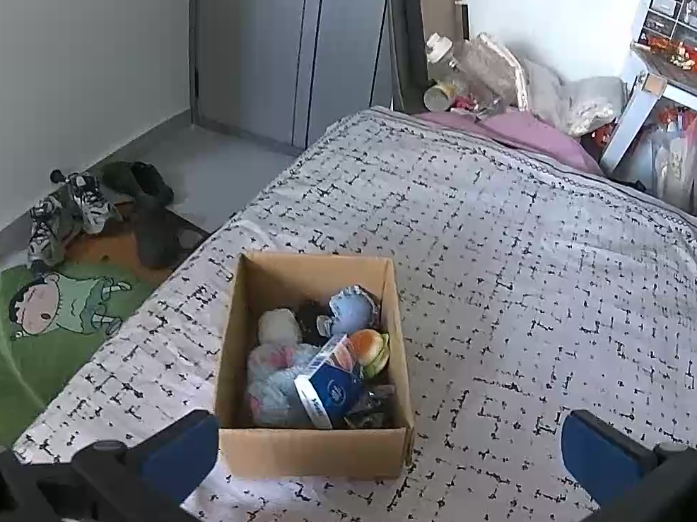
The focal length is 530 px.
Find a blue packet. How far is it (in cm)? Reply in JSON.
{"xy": [328, 386], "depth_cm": 41.9}
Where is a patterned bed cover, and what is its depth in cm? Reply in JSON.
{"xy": [552, 291], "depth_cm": 64.8}
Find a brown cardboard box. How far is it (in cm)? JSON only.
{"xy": [269, 278], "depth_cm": 52.2}
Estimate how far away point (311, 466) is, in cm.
40.5
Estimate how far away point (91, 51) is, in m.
1.231
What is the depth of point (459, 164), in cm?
86.0
